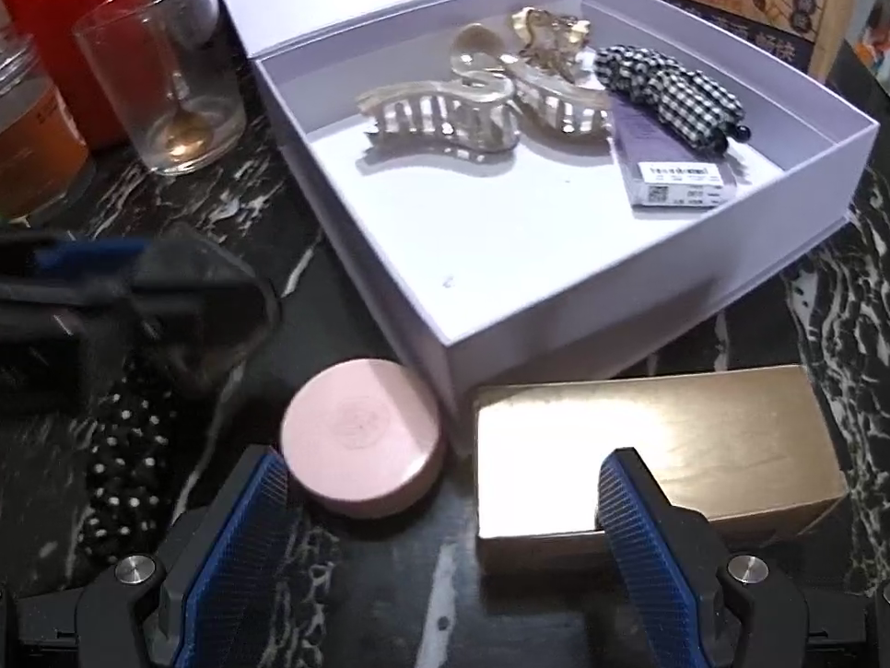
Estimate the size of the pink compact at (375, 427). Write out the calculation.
Real size ≈ 4.8 cm
Edges: (310, 493), (422, 382)
Apparent size = √((422 − 310)² + (493 − 382)²) = 158 px
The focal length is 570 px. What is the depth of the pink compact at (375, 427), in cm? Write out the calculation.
Depth = focal length × real size / apparent size = 570 × 4.8 / 158 = 17.3 cm
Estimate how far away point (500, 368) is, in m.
0.156
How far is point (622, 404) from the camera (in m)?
0.144
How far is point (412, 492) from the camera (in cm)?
16.0
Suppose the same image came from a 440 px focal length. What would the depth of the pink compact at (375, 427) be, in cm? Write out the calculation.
Depth = focal length × real size / apparent size = 440 × 4.8 / 158 = 13.4 cm
